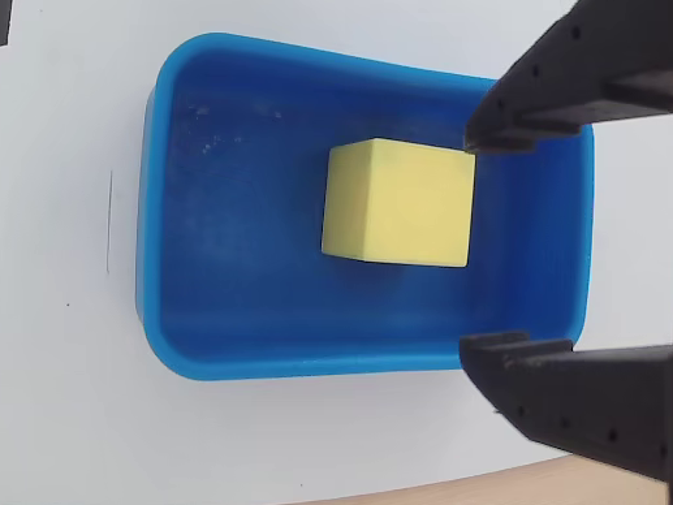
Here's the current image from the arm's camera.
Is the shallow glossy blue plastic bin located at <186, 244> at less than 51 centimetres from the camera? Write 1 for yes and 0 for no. 1
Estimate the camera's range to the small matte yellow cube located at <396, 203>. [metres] about 0.231 metres
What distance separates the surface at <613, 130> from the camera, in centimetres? about 32.0 centimetres
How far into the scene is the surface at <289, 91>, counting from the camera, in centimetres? about 23.8 centimetres
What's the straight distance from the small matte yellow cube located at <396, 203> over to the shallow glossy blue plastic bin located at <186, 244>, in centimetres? about 6.2 centimetres
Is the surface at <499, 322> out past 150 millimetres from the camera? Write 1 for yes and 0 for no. 1
